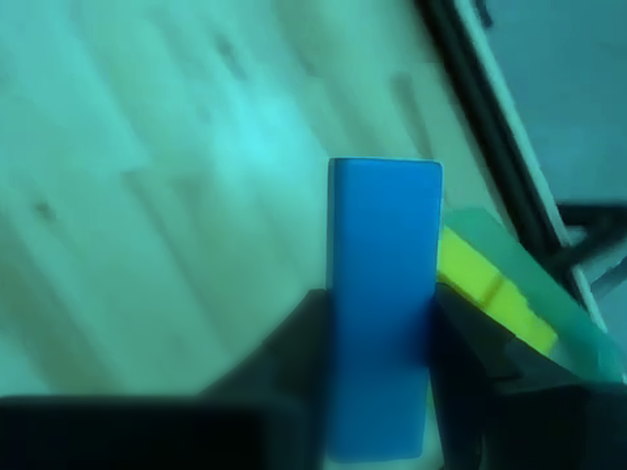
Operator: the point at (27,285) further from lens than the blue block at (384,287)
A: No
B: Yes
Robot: B: Yes
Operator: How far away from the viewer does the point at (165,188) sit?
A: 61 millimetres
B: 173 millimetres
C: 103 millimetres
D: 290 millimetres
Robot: D: 290 millimetres
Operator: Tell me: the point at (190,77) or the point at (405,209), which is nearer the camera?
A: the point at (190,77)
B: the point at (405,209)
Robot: B: the point at (405,209)
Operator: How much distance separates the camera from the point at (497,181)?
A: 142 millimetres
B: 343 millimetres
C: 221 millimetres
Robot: B: 343 millimetres
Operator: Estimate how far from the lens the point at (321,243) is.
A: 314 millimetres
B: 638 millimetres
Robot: A: 314 millimetres
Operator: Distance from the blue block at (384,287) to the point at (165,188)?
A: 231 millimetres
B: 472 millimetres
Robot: A: 231 millimetres
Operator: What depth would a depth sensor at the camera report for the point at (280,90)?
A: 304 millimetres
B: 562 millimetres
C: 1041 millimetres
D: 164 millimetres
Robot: A: 304 millimetres
